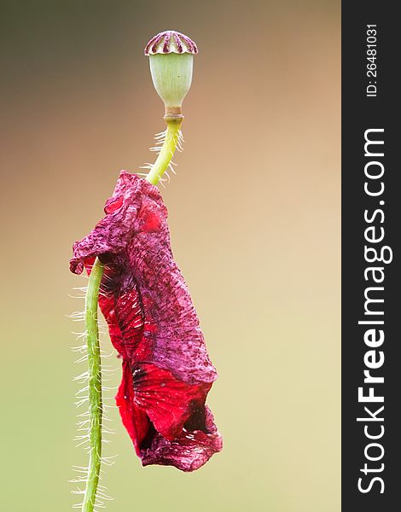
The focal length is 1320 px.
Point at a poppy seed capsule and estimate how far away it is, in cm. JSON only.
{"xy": [171, 69], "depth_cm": 25.2}
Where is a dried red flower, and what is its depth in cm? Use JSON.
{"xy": [152, 329], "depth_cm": 26.2}
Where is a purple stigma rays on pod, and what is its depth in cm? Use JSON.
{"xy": [171, 43], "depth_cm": 25.1}
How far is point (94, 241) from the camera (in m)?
0.253
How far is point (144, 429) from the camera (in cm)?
27.4
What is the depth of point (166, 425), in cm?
26.4
